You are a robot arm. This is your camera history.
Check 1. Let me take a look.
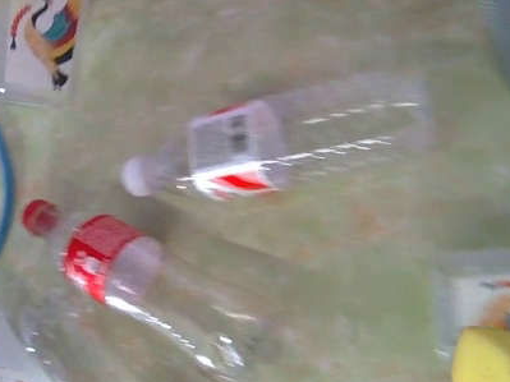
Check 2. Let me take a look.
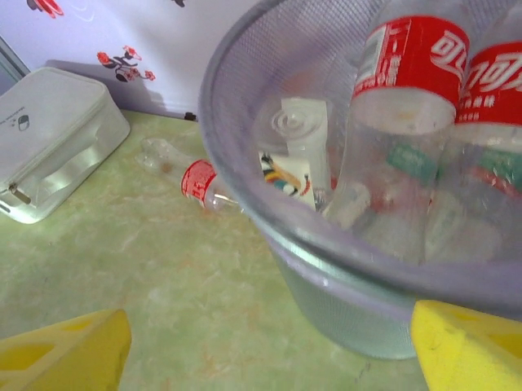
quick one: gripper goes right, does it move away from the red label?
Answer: no
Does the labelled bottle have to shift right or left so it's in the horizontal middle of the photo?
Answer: left
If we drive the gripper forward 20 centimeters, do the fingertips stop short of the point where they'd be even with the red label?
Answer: no
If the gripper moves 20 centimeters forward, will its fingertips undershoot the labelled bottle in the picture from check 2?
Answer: no
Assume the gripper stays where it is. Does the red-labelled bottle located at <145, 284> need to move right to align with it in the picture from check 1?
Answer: yes
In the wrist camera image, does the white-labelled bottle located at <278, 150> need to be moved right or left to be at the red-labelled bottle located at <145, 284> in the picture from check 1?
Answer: left
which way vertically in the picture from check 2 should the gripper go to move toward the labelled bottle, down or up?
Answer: up
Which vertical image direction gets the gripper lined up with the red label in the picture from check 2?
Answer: up
